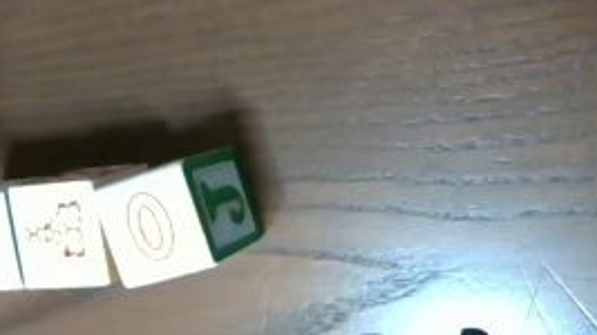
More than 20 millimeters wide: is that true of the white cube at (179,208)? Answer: yes
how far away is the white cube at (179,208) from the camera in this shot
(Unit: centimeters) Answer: 19 centimeters
